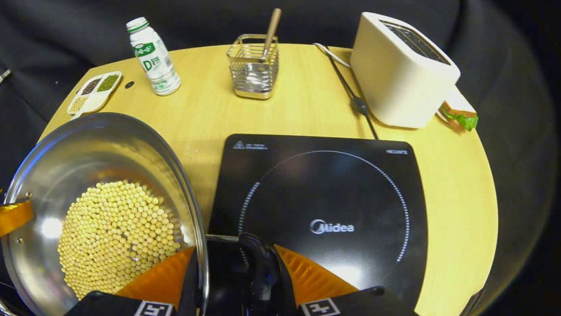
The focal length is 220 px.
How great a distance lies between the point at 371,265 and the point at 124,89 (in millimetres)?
637

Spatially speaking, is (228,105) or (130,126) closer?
(130,126)

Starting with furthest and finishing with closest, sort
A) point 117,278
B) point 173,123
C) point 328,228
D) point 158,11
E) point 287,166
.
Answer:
point 158,11
point 173,123
point 287,166
point 328,228
point 117,278

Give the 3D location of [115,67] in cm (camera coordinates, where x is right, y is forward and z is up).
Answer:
(-50.4, 48.1, 33.6)

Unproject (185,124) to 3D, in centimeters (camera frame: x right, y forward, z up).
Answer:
(-17.1, 36.2, 7.1)

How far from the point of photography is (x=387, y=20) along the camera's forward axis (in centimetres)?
29.5

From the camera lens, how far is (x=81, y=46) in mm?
379

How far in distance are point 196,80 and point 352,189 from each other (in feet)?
1.327

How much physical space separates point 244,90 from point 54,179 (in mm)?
345

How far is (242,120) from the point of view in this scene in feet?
1.209

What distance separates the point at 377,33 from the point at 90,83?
0.733m

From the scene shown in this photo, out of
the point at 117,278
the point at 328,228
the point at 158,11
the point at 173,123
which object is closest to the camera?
the point at 117,278

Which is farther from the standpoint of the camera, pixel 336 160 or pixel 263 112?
pixel 263 112

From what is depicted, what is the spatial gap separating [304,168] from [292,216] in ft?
0.224

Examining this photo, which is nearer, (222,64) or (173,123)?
(173,123)

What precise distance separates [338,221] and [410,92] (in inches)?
9.18

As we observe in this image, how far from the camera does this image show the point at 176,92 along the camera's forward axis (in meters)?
0.408

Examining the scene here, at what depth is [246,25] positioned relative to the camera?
54.1cm

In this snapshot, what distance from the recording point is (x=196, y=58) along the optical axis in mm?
480

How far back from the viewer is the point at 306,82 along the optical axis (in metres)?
0.425

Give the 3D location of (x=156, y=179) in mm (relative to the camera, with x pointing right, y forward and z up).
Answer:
(-106, 163, -22)

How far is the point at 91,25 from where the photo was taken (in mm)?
339

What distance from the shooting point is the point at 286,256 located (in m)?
0.118
